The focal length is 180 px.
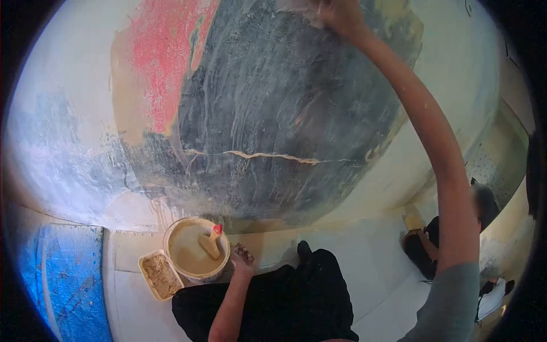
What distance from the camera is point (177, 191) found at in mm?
425

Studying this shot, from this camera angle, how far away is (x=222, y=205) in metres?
0.521

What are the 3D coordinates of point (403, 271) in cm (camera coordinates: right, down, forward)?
(75.6, 55.4, 67.1)

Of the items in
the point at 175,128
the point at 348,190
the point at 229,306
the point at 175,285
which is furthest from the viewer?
the point at 348,190

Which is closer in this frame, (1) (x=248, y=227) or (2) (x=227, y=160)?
(2) (x=227, y=160)

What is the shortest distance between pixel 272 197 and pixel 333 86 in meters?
0.370

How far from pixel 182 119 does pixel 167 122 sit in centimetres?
3.2

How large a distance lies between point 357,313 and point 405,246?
588 mm

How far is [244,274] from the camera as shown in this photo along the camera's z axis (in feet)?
1.398

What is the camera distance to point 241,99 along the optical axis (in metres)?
0.297

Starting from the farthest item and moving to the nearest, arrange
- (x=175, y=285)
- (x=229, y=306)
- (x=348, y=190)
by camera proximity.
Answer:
(x=348, y=190) → (x=175, y=285) → (x=229, y=306)

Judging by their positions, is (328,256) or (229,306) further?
(328,256)

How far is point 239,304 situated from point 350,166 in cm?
53.1

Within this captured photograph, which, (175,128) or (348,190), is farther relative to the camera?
(348,190)

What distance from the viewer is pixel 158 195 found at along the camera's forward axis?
1.374 feet

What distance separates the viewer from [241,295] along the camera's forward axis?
379 millimetres

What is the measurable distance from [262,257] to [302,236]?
8.21 inches

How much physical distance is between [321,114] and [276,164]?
0.558 ft

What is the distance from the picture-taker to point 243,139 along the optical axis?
365 millimetres

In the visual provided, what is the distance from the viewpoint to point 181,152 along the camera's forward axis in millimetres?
343

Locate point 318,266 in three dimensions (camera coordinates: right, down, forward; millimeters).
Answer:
(162, 319, 534)

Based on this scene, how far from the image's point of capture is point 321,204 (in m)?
0.674

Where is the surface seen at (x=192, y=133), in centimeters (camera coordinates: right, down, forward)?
(-15.8, -8.3, 31.9)
